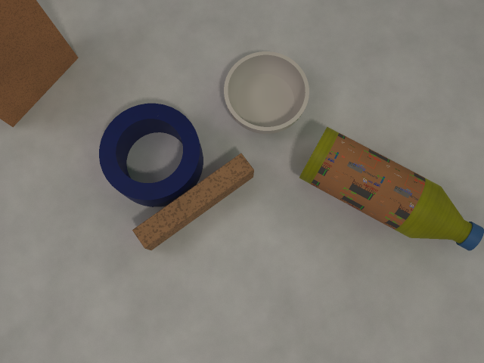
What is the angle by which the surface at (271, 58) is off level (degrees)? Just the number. 82
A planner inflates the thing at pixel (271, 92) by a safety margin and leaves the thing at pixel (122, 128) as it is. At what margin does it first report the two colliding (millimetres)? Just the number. 48
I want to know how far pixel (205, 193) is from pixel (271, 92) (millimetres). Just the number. 162
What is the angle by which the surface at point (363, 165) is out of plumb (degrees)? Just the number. 85
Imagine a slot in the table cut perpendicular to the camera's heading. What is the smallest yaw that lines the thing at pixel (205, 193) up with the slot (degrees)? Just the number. 36
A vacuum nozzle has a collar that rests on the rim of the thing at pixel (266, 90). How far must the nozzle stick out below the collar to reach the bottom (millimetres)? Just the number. 31
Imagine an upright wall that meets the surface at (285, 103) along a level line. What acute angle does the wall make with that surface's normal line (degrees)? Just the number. 0
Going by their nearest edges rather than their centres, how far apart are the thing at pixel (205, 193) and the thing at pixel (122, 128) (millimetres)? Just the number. 4
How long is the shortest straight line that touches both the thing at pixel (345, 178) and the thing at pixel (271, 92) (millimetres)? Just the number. 33
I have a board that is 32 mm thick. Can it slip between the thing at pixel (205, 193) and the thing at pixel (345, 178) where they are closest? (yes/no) yes
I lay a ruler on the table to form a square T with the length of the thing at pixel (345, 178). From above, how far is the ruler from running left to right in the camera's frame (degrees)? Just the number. 61
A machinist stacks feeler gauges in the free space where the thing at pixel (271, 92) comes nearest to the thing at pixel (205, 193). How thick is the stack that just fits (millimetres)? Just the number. 33
